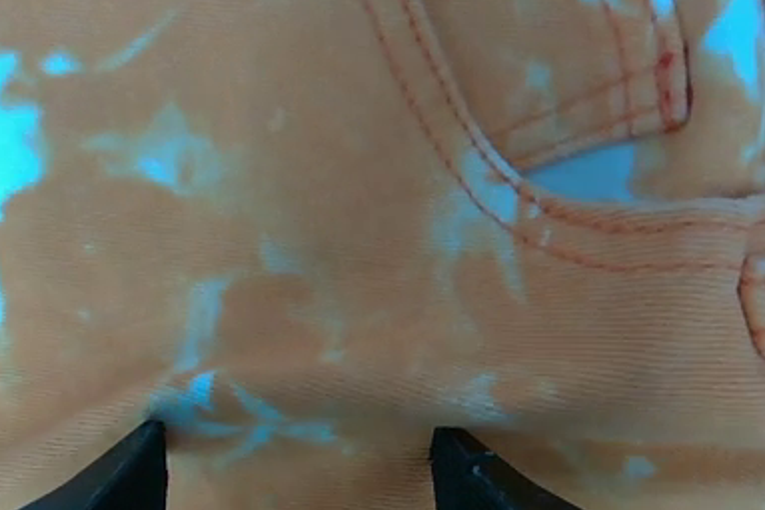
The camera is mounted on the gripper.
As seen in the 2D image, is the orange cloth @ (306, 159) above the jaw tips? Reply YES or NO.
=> YES.
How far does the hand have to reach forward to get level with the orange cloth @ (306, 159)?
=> 3.0 centimeters.
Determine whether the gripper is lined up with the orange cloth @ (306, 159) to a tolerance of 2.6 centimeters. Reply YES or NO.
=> NO.
